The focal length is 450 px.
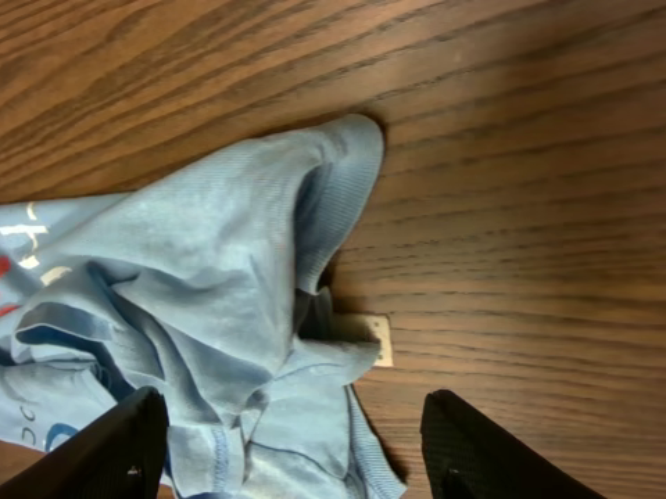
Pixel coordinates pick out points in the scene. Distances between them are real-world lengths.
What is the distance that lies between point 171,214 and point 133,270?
0.141 feet

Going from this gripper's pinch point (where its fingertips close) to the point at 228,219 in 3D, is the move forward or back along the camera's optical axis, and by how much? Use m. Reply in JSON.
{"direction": "forward", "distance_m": 0.068}

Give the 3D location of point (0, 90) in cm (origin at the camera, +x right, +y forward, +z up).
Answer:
(-15.6, 19.6, 7.5)

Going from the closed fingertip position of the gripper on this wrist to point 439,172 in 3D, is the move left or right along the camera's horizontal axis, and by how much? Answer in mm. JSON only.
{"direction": "right", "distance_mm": 45}

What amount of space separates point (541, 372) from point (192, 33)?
0.184 m

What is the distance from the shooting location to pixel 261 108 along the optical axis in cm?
16.5

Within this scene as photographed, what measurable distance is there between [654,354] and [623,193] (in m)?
0.061

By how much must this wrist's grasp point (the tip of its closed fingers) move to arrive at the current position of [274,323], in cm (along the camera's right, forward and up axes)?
(-1.3, 7.2, 0.7)

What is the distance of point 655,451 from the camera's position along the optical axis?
18.2cm

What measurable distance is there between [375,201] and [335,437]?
0.119 meters

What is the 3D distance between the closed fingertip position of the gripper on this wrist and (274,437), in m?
0.149

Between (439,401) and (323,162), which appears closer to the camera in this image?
(439,401)

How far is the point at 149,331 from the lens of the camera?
18.6cm

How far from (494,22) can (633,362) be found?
126mm

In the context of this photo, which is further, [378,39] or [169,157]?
[169,157]

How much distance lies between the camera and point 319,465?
223 millimetres

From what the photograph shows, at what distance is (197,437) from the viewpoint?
22.4cm

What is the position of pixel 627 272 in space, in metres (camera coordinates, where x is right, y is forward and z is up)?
(0.096, 0.155, -0.007)

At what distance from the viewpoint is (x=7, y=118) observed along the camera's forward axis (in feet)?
0.664

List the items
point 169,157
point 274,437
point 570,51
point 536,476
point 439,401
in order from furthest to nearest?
1. point 274,437
2. point 169,157
3. point 570,51
4. point 439,401
5. point 536,476

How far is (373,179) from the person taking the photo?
0.523 feet

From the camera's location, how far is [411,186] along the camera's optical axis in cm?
16.3

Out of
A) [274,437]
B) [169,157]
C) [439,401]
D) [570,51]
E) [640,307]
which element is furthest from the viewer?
[274,437]

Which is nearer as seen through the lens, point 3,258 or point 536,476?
point 536,476

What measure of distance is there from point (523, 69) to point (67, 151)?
0.630 feet

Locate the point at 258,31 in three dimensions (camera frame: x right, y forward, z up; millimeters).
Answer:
(-26, 153, 76)

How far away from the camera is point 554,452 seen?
0.642 feet
